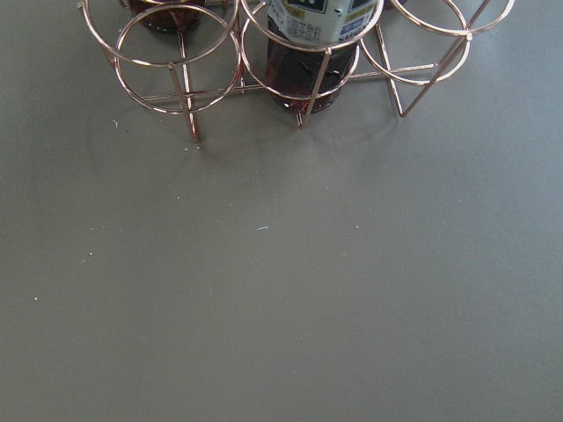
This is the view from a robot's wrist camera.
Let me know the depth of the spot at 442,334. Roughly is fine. 0.32 meters
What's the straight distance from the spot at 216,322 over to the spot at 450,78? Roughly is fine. 0.30 meters
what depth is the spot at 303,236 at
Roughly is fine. 0.33 meters
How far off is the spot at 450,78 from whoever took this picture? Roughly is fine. 0.37 meters
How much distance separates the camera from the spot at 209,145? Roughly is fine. 0.34 meters
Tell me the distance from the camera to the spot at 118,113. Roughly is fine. 0.34 meters
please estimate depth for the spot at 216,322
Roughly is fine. 0.31 meters
